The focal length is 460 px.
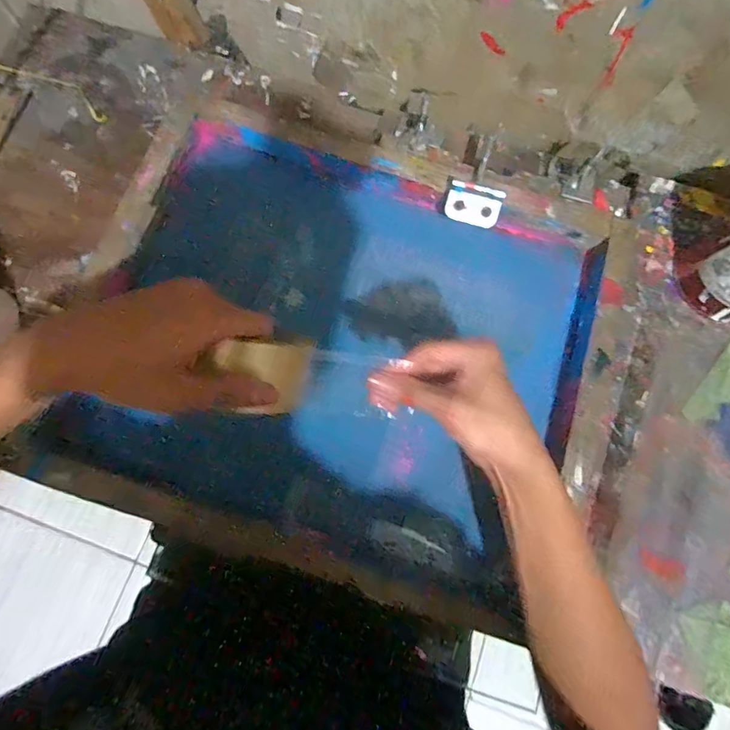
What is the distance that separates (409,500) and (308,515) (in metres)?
0.11

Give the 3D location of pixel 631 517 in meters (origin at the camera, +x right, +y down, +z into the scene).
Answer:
(0.275, 0.156, 0.493)

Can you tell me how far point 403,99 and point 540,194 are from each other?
0.802 feet

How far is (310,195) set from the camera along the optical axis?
1.792ft

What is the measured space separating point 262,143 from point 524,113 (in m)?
0.33

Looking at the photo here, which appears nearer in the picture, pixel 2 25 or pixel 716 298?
pixel 716 298

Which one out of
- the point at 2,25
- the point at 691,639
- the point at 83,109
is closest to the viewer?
the point at 691,639

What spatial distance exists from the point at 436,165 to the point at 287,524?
17.02 inches

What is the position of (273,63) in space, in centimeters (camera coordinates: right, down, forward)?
(-12.8, -42.1, 61.7)

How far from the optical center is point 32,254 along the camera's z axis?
1.728ft

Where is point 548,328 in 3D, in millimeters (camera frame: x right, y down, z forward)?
(213, -43, 539)

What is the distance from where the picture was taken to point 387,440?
0.50m

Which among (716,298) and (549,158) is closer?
(716,298)

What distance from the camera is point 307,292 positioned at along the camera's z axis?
0.53 meters

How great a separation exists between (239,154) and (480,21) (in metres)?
0.30

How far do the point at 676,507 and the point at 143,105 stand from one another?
782 millimetres

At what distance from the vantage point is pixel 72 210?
540 mm

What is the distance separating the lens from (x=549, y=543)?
342 mm

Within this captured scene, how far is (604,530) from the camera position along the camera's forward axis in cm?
49.0

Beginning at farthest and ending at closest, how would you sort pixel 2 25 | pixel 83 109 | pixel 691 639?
pixel 2 25 > pixel 83 109 > pixel 691 639

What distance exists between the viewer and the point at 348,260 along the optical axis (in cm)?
53.9

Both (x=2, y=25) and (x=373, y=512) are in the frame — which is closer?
(x=373, y=512)

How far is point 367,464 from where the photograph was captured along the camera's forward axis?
499 mm
